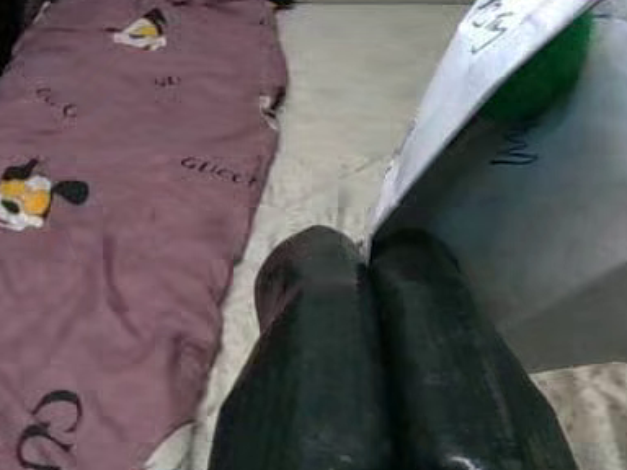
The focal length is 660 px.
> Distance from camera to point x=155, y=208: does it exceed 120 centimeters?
no
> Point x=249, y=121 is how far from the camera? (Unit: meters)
I'd estimate 0.899 meters.
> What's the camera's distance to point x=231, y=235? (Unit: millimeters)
Approximately 718 millimeters.
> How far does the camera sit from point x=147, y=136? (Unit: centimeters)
Point x=147, y=136 sits about 86.4 centimeters away.
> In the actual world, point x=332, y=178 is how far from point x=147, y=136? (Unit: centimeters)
Roughly 24.9 centimeters in a straight line.
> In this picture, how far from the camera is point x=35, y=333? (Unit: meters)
The camera is 0.581 meters from point x=35, y=333.
